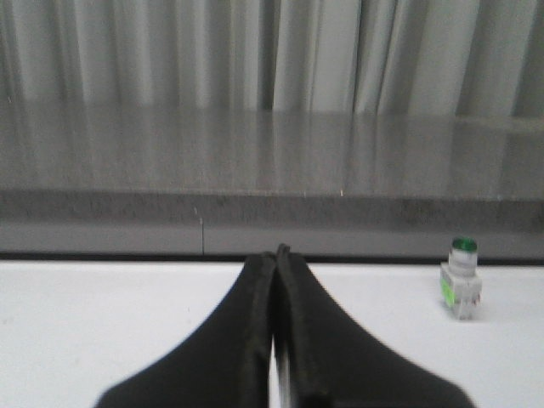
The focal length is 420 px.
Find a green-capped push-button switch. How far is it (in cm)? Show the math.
Location: (461, 279)
Edges: (461, 237), (461, 320)
Size in pixels = 320 − 237 = 83 px
Actual size ≈ 8.9 cm
Depth = focal length × actual size / size in pixels = 420 × 8.9 / 83 = 45.0 cm
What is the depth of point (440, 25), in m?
1.110
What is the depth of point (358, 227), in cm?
53.6
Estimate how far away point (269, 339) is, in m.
0.089
